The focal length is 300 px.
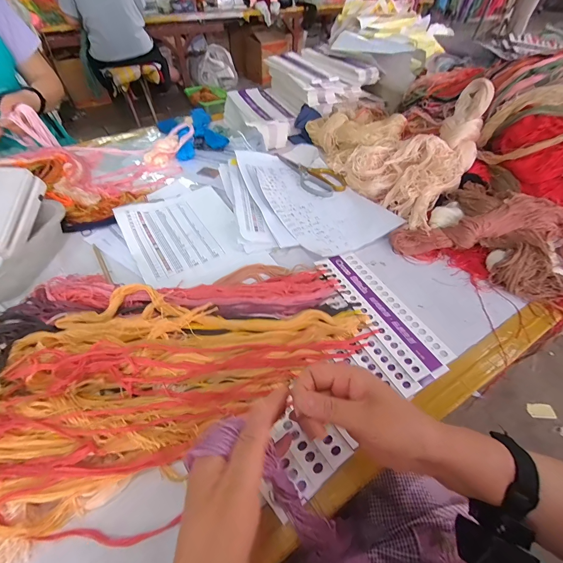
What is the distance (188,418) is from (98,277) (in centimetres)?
29.0

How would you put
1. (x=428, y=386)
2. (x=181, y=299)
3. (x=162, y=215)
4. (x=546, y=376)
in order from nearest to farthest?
(x=428, y=386)
(x=181, y=299)
(x=162, y=215)
(x=546, y=376)

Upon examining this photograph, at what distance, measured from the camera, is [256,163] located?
0.70 m

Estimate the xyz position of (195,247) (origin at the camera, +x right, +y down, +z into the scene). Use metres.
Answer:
(-0.159, -0.063, 0.549)

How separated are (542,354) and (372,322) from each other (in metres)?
1.12

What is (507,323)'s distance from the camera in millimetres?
448

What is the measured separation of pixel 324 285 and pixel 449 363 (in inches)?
7.98

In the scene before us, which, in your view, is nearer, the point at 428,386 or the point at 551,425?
the point at 428,386

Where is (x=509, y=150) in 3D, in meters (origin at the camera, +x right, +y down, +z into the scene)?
(0.445, -0.257, 0.582)

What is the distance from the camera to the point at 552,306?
0.47 metres

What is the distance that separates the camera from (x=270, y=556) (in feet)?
0.92

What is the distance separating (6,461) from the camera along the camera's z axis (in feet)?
0.94

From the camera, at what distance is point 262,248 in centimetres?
54.3

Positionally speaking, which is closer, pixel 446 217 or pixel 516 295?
pixel 516 295

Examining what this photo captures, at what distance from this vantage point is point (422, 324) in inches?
17.55

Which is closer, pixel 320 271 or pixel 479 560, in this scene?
pixel 479 560

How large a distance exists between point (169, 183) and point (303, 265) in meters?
0.39

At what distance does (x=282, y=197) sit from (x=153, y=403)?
0.47 m

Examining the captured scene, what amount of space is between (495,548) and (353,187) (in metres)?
0.62

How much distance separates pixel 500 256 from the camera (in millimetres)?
492

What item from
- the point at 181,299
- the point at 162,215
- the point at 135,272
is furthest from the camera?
the point at 162,215

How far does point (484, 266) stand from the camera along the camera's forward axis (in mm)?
508

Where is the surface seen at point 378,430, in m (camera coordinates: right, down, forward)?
(0.078, 0.120, 0.241)
